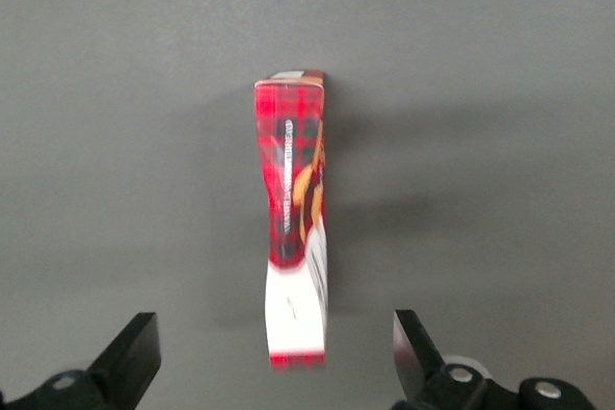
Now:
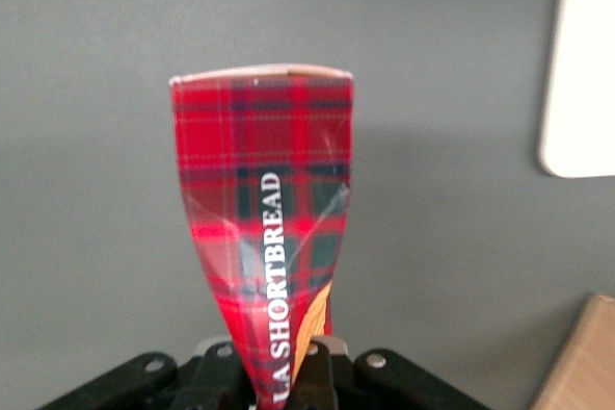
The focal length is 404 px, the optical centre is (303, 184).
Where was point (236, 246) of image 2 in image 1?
moved
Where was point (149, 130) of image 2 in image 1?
[178, 139]
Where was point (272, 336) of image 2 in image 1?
moved
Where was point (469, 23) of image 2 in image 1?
out of view
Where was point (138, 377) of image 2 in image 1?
on the gripper
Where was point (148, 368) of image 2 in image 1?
on the gripper
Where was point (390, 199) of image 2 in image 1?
[487, 197]
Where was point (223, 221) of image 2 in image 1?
moved
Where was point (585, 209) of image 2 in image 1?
out of view
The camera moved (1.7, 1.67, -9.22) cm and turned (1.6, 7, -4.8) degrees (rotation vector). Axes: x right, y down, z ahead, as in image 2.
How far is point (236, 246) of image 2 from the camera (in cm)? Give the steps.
Match in image 1: it moved, so can't triangulate
Depth by eye ≈ 9.1 cm
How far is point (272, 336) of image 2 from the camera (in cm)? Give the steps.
Match in image 1: it moved, so can't triangulate
Depth by eye ≈ 9.3 cm
